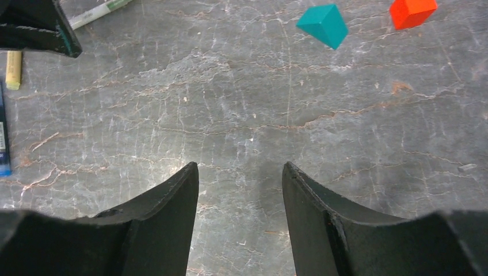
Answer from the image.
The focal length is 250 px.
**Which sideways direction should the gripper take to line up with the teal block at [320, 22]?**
right

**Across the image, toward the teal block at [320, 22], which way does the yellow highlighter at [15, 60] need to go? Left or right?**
right

